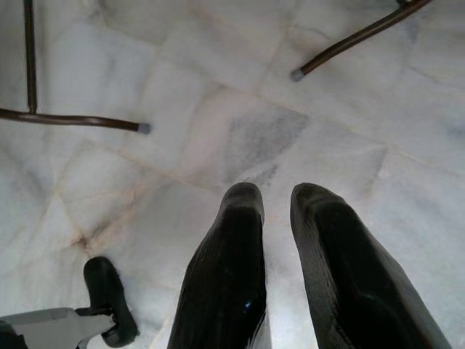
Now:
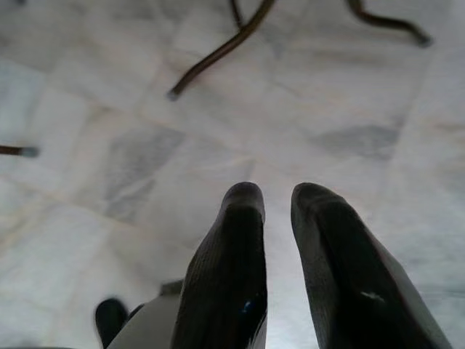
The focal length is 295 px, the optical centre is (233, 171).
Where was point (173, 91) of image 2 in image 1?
[299, 72]
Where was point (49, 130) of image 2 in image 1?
[160, 106]
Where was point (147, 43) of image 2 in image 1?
[266, 17]
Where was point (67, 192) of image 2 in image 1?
[184, 171]
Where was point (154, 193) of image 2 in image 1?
[280, 179]
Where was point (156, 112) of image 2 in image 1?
[277, 93]
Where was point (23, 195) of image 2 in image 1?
[137, 172]
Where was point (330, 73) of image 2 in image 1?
out of view
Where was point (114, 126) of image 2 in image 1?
[230, 105]
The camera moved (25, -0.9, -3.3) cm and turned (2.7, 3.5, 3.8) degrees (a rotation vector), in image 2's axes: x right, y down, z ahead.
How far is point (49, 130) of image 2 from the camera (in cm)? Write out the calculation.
Same point in image 1: (160, 106)
Lens distortion: small
With the camera's turn undone = (160, 106) rotated by (-2.7, -3.5, -3.8) degrees = (138, 125)
Parallax in x = 138 − 49 = 89 px
Pixels from centre = 138 − 233 = -95 px
Depth = (focal length × move right − pixels from centre × move ahead) / parallax = (295 × 25 − (-95) × (-3.3)) / 89 = (7375 − 313.5) / 89 = 7061.5 / 89 = 79.3 cm
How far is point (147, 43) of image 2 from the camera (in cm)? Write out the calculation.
Same point in image 1: (266, 17)
Lens distortion: small
With the camera's turn undone = (266, 17) rotated by (-2.7, -3.5, -3.8) degrees = (238, 34)
Parallax in x = 238 − 147 = 91 px
Pixels from centre = 238 − 233 = 5 px
Depth = (focal length × move right − pixels from centre × move ahead) / parallax = (295 × 25 − 5 × (-3.3)) / 91 = (7375 − (-16.5)) / 91 = 7391.5 / 91 = 81.2 cm
